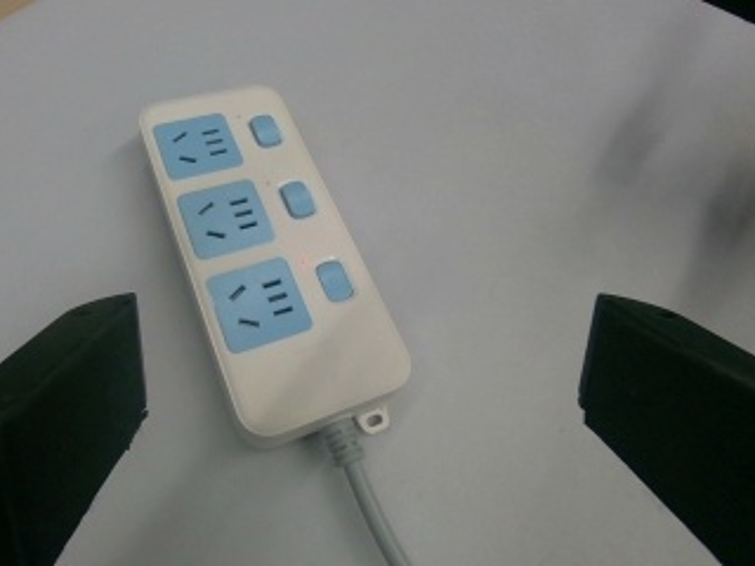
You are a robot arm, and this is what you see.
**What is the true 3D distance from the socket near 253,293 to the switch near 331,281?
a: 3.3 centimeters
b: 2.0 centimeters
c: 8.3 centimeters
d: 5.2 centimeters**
a: 3.3 centimeters

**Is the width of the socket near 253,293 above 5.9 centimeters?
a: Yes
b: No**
b: No

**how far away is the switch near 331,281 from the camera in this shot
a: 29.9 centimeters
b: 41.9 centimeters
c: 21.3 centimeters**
c: 21.3 centimeters

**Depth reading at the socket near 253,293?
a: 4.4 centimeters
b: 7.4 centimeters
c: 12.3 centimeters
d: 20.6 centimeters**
d: 20.6 centimeters

